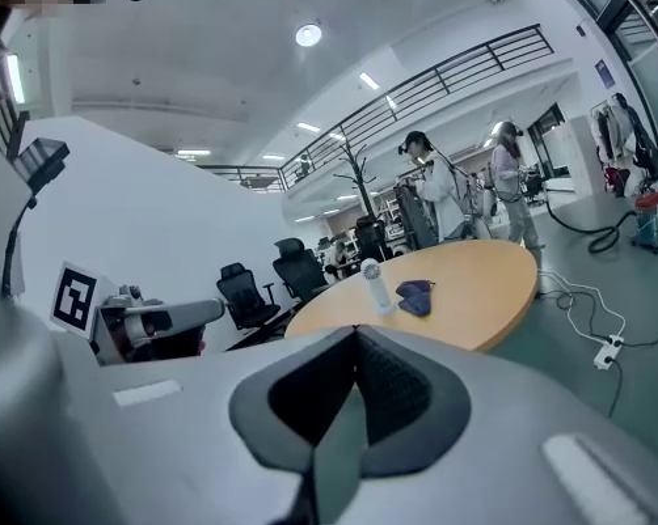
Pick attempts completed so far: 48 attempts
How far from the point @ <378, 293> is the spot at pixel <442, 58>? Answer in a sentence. That's roughly 442 centimeters.
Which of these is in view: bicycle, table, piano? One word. Table
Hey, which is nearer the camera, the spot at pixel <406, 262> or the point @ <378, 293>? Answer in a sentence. The nearer one is the point @ <378, 293>.
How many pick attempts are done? So far, 48 pick attempts have been completed.
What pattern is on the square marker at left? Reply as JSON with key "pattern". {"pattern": "black and white blocky squares"}
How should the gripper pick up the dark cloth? Pinch a raised fold of the cloth gently and lift it straight up, keeping clear of the white object beside it.
